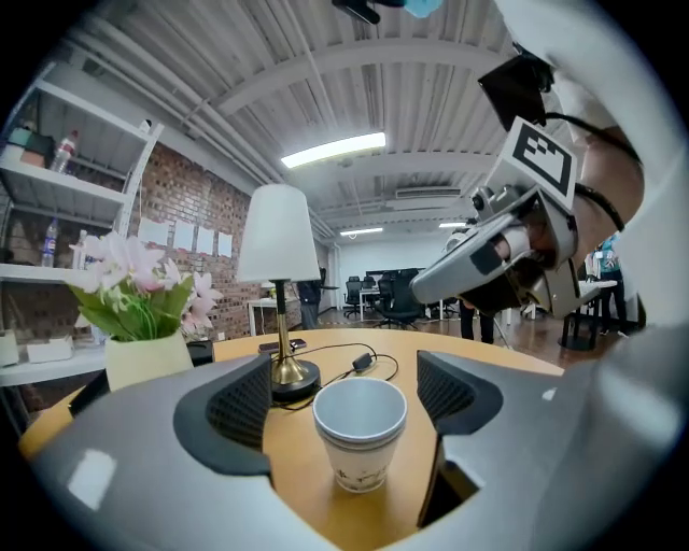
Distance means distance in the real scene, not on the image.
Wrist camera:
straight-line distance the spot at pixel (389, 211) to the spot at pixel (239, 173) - 3.29 m
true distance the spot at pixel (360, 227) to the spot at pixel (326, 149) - 3.52 m
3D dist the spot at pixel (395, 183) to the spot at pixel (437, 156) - 1.07 m
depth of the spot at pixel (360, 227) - 4.92 m
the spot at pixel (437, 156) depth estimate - 2.06 m
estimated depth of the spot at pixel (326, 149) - 1.47 m
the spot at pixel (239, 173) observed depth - 1.92 m
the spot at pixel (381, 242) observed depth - 4.97 m
